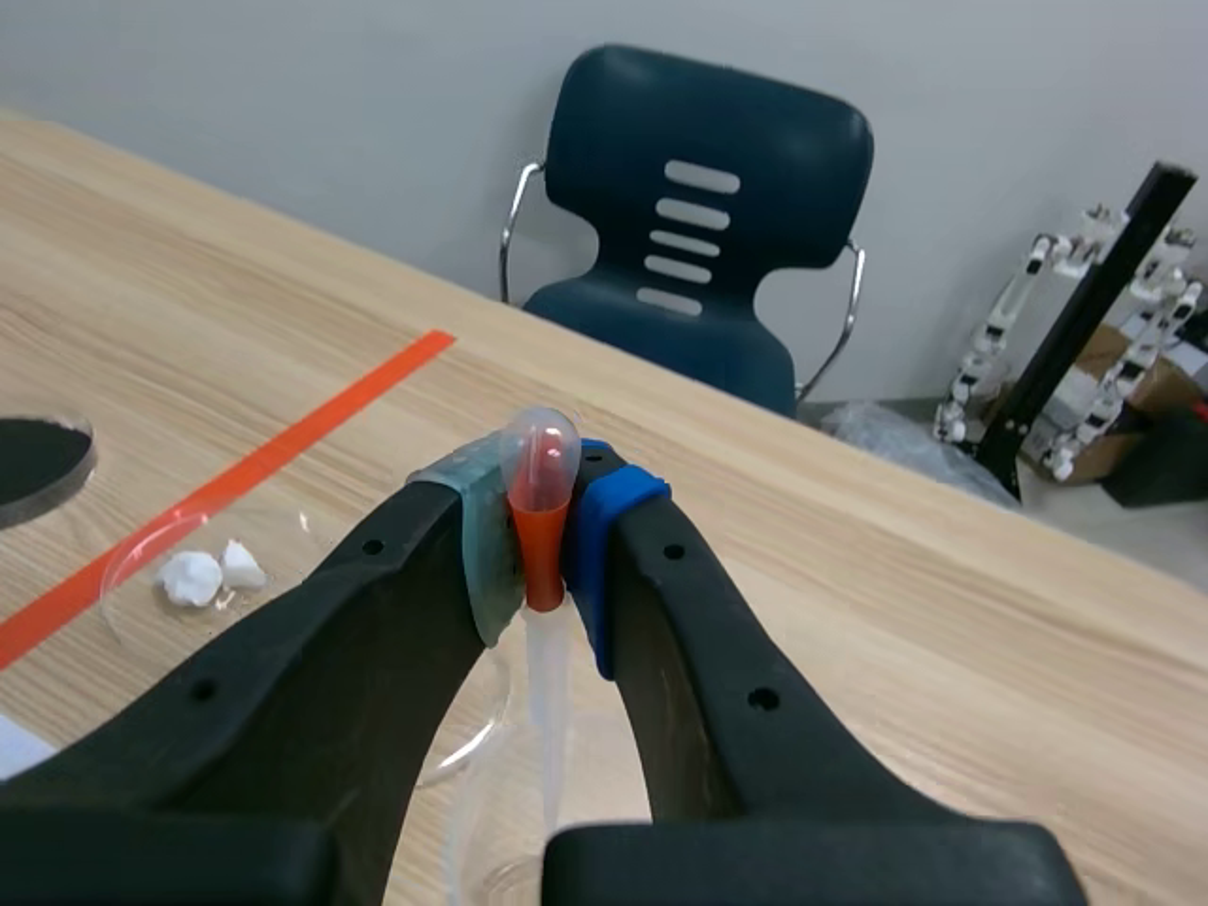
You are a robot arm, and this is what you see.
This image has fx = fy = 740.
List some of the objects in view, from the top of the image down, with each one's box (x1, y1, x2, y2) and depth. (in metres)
dark blue chair: [500, 45, 874, 415]; 1.088 m
cardboard box: [1021, 325, 1204, 485]; 1.739 m
orange tape strip: [0, 330, 455, 670]; 0.304 m
clear petri dish: [0, 398, 96, 528]; 0.366 m
clear plastic bag: [821, 402, 1019, 510]; 1.738 m
clear petri dish: [100, 500, 332, 672]; 0.307 m
white chunk: [221, 540, 268, 589]; 0.329 m
white chunk: [157, 551, 223, 608]; 0.315 m
clear petri dish: [417, 649, 512, 789]; 0.309 m
clear petri dish: [444, 712, 649, 906]; 0.273 m

